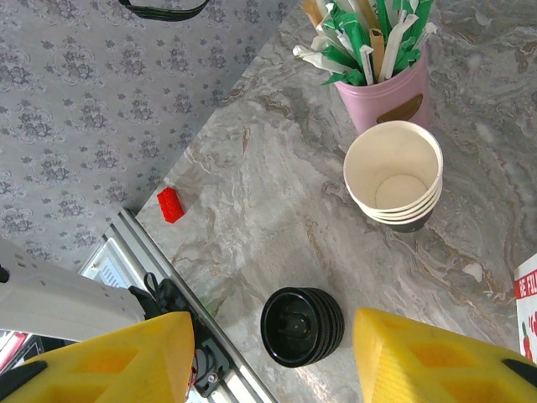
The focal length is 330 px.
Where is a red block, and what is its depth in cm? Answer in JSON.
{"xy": [169, 205], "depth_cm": 61.1}
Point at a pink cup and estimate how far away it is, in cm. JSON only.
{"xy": [394, 105], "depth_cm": 37.1}
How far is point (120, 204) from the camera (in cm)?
69.5
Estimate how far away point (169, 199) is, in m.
0.617
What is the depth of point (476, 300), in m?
0.372
